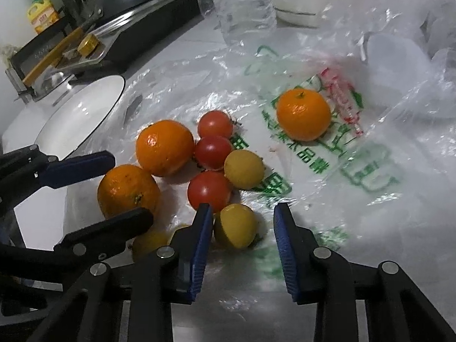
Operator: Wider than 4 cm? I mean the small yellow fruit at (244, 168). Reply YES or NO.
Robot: NO.
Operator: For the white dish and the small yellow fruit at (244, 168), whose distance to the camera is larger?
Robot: white dish
